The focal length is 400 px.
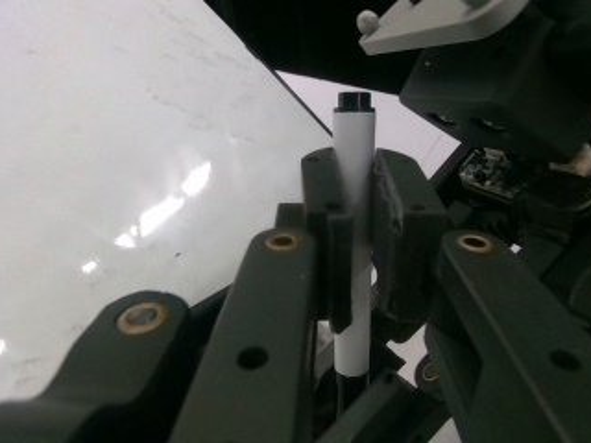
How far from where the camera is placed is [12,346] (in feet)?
0.55

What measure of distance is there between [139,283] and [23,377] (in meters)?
0.06

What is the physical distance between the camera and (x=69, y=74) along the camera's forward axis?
216 mm

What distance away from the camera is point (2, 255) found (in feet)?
0.58

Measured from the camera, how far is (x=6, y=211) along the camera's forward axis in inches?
7.24

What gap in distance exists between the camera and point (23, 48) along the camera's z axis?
210 millimetres

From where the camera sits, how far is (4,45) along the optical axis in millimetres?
207

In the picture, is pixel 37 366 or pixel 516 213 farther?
pixel 37 366

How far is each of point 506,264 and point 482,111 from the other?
37mm

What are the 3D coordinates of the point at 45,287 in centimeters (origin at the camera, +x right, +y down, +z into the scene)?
(-10.7, 2.8, 18.1)

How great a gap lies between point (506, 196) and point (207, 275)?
0.15 metres

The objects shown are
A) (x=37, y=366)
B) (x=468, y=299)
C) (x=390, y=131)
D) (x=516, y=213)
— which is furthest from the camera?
(x=390, y=131)

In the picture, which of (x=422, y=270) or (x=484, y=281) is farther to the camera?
(x=422, y=270)

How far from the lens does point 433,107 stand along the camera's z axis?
0.341 feet

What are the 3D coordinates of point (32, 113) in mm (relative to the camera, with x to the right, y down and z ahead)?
(-125, -52, 202)

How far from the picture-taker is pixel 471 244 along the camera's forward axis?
7.8cm
